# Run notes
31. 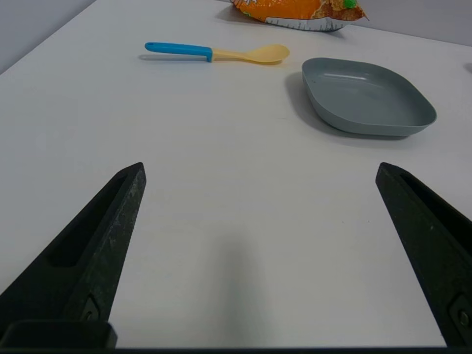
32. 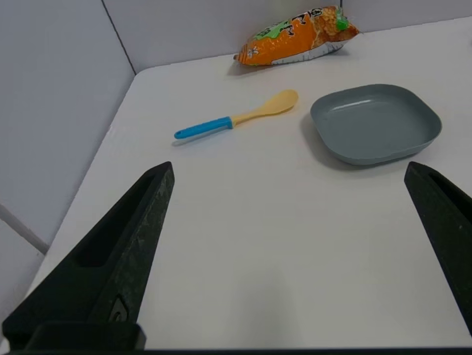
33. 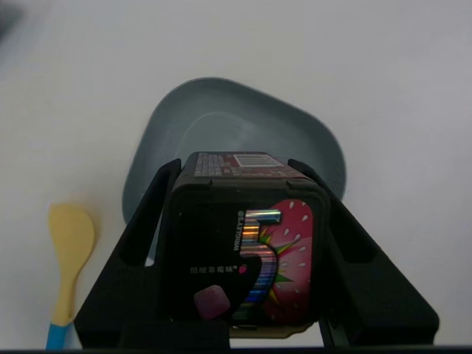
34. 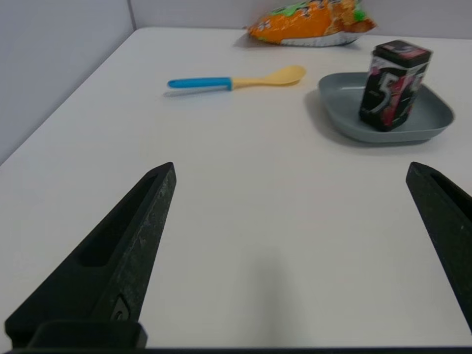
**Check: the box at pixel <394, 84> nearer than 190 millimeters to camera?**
No

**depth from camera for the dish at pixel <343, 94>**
Around 382 millimeters

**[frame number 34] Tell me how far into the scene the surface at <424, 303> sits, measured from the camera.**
Around 186 millimeters

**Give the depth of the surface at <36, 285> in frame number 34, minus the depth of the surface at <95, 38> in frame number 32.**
-302 millimeters

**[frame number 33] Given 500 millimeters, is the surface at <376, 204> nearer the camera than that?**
Yes

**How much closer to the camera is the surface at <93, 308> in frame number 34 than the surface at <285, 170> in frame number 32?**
292 millimeters

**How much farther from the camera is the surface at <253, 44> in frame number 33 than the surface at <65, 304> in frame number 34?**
153 millimeters

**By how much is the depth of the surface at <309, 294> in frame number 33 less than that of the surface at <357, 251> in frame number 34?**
121 millimeters

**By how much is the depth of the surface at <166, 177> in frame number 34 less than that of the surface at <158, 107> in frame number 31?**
185 millimeters

